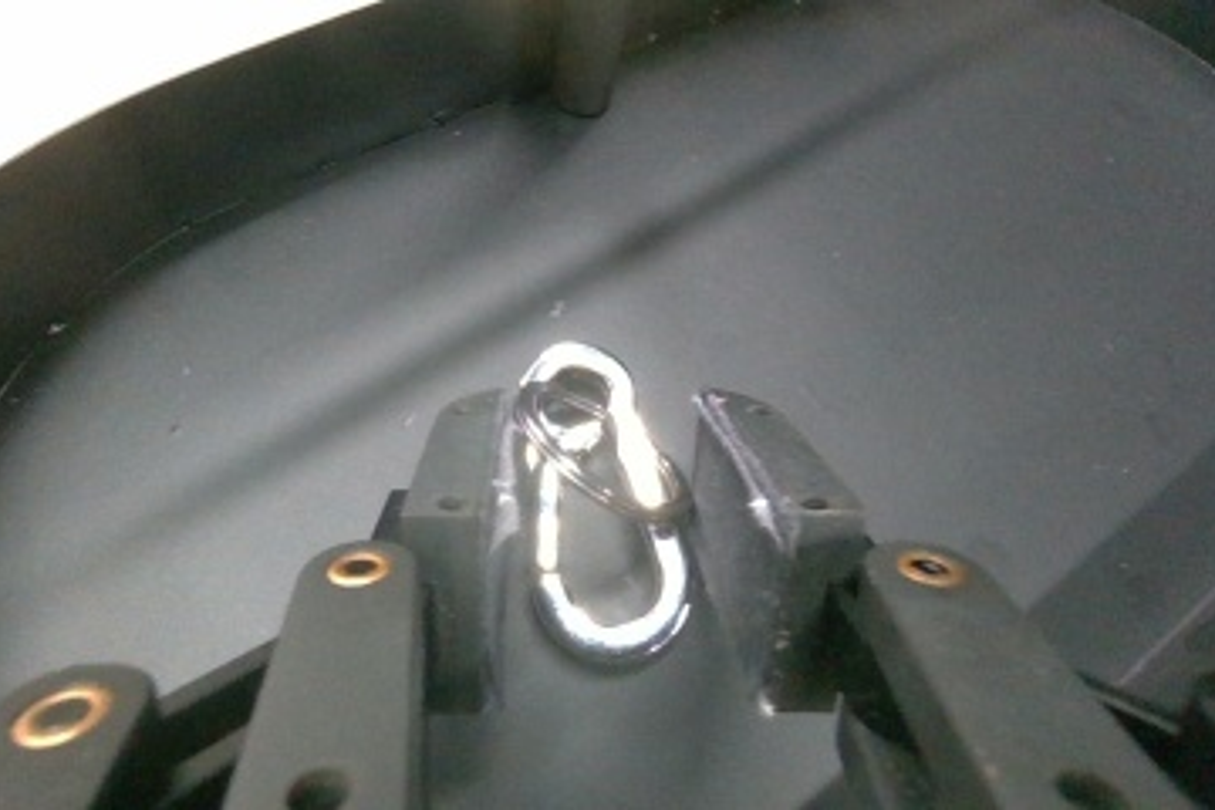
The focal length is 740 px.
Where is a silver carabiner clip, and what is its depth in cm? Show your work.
Position in the image: (599, 416)
Edges: (589, 350), (625, 658)
Apparent span = √((625 - 589)² + (658 - 350)²) = 310 px
Real span ≈ 4.5 cm
Depth = focal length · real span / apparent span = 740 · 4.5 / 310 = 10.7 cm
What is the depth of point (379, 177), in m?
0.142
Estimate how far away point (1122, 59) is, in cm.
17.9
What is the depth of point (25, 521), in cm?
10.9
